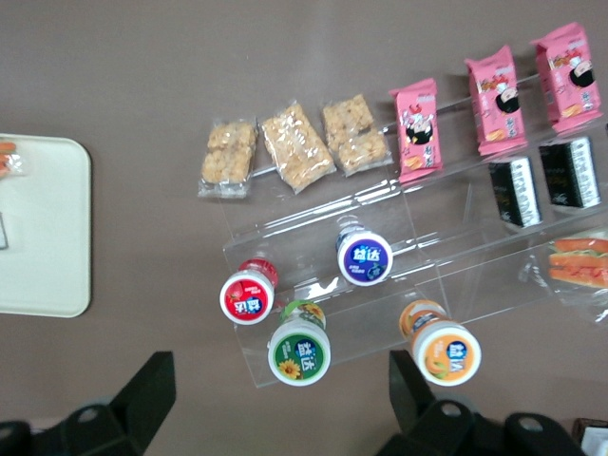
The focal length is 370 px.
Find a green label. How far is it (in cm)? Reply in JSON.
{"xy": [298, 353], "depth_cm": 31.6}
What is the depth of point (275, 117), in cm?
50.2
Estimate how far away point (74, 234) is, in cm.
54.4
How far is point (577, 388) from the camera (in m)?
0.560
